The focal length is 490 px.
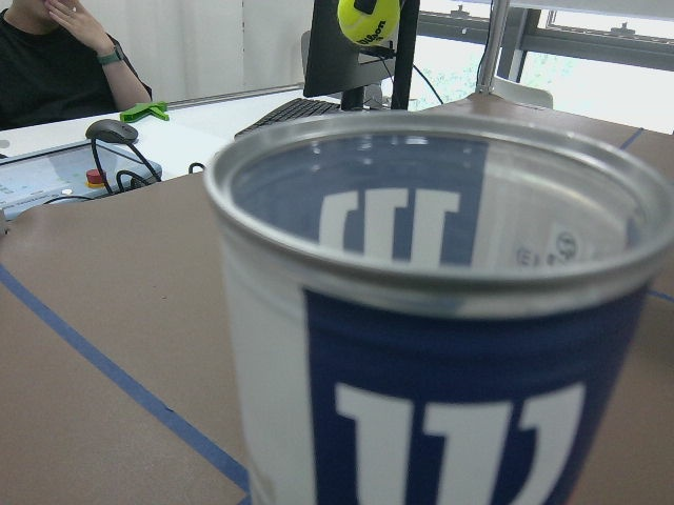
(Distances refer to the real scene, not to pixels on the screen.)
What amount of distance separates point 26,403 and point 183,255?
0.640 feet

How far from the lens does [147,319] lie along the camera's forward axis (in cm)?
37.8

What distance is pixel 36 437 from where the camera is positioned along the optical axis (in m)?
0.28

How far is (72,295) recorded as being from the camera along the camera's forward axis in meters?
0.40

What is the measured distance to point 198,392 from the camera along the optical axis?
12.47 inches

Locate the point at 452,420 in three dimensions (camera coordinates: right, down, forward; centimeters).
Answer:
(3.5, 5.0, 14.8)

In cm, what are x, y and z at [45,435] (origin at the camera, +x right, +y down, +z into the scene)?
(-16.7, 10.4, 27.9)

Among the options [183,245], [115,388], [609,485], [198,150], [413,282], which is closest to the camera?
[413,282]

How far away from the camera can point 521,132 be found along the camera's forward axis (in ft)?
0.78

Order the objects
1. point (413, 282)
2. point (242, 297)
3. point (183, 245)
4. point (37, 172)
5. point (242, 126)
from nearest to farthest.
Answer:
point (413, 282) → point (242, 297) → point (183, 245) → point (37, 172) → point (242, 126)

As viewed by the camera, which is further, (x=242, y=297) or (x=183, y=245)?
(x=183, y=245)

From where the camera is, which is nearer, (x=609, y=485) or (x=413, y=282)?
(x=413, y=282)

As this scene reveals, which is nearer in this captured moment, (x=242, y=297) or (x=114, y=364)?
(x=242, y=297)

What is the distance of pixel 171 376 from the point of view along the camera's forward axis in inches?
12.87

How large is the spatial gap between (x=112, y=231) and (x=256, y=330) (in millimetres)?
398

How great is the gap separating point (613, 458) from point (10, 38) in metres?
1.58

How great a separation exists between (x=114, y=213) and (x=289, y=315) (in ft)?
1.49

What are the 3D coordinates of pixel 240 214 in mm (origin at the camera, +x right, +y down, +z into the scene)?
(-28, -12, 143)

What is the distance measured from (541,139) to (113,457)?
0.913ft

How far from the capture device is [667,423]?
32.4 centimetres

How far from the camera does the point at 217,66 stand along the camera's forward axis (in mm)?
2299

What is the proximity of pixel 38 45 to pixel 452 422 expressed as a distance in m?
1.56

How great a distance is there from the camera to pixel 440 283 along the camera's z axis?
0.13 m
